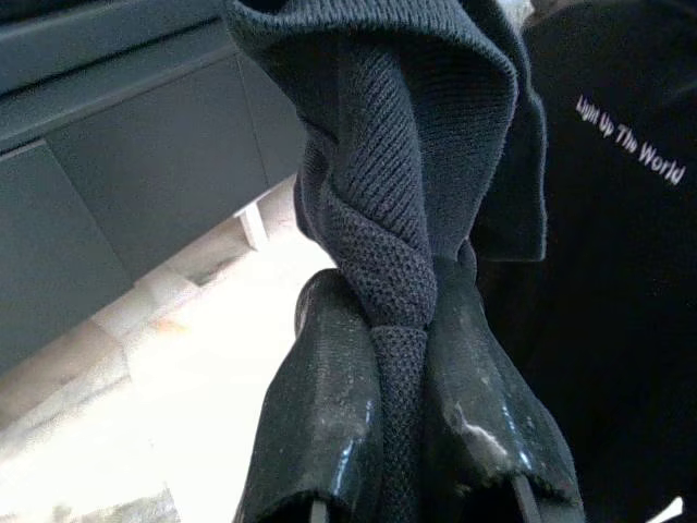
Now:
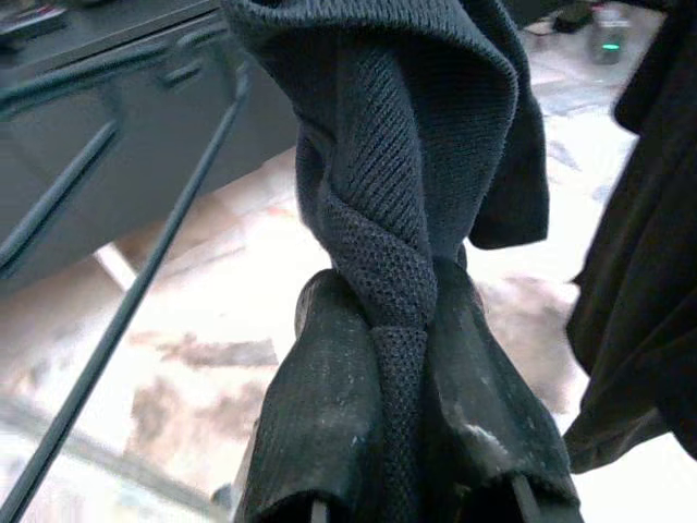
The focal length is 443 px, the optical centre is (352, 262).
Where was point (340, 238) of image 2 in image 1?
on the gripper
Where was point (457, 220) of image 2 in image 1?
on the gripper
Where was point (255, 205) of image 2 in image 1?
[138, 320]
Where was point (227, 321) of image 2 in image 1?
[110, 477]
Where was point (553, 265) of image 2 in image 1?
hidden
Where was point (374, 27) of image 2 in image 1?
on the gripper
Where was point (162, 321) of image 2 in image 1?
[22, 496]
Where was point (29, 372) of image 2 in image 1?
out of view
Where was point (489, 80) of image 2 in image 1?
on the gripper
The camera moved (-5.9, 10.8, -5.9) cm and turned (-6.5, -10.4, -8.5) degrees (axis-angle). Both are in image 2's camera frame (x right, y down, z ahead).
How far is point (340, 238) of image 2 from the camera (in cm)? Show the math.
Same point in image 1: it moves with the camera, so can't triangulate
Depth by eye ≈ 6.7 cm
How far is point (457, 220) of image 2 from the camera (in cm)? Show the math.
Same point in image 1: it moves with the camera, so can't triangulate
Depth by eye ≈ 9.3 cm
